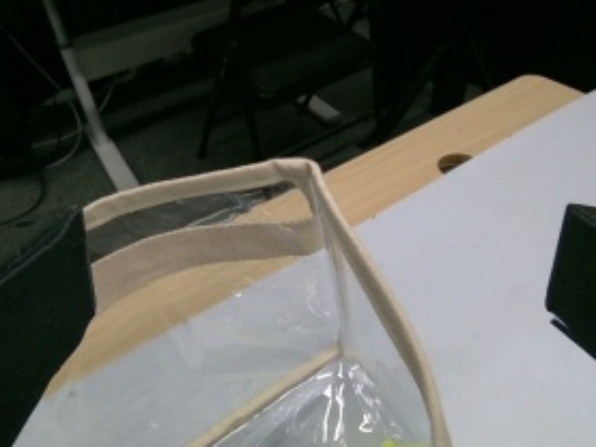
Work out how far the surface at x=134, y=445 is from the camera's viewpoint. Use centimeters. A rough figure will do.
30
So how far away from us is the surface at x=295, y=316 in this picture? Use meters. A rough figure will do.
0.37
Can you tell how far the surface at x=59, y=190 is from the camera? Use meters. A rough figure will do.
1.49
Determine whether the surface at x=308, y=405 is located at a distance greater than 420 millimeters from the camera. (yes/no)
No
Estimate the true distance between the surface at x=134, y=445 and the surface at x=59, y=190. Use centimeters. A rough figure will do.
138
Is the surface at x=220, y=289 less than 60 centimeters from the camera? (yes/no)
Yes
